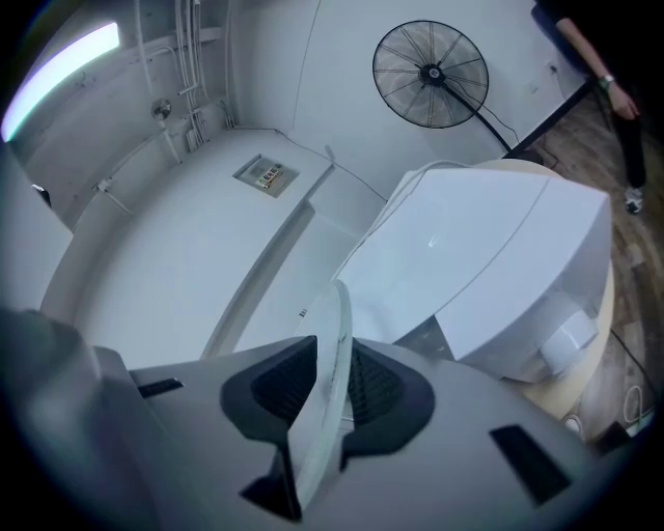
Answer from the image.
The depth of the surface at (250, 239) is 1.13 m.
Given the surface at (264, 243) and the surface at (307, 119), the farther one from the lens is the surface at (307, 119).
The distance separating the surface at (307, 119) and the surface at (250, 239) is roughly 1.41 m.
Seen from the camera, the surface at (393, 133) lies at a depth of 1.17 m.
Looking through the camera, the surface at (367, 129) is about 1.23 m away.
